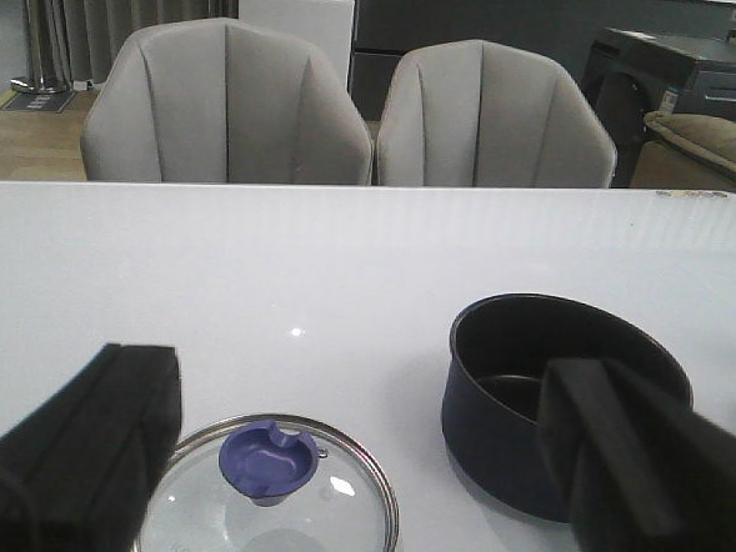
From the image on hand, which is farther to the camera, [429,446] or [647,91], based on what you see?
[647,91]

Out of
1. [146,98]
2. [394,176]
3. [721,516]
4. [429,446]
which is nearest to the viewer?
[721,516]

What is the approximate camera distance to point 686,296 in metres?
0.733

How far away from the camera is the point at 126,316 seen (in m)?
0.586

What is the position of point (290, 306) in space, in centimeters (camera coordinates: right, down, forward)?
(-7.9, 3.1, 62.9)

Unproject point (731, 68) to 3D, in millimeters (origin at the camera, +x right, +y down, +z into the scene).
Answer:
(1055, -604, 1790)

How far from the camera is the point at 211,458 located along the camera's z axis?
1.476ft

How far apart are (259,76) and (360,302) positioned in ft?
1.936

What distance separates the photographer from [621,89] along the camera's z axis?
203.8cm

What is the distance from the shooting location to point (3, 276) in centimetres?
61.9

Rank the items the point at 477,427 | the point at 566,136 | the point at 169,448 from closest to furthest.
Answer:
1. the point at 169,448
2. the point at 477,427
3. the point at 566,136

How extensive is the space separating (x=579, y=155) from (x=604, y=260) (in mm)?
450

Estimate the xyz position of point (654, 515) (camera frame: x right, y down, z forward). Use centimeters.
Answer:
(3.6, 3.0, 8.1)

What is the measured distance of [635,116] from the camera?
6.266 feet

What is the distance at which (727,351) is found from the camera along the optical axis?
644 millimetres

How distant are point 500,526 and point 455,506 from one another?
32mm

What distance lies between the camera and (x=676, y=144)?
1.729 meters

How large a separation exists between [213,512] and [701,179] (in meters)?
1.657

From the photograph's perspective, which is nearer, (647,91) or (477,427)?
(477,427)

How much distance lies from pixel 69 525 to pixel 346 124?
1.025m

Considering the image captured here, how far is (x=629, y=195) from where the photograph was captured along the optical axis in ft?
3.259

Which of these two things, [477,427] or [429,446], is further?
[429,446]

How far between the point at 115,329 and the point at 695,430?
0.557 meters
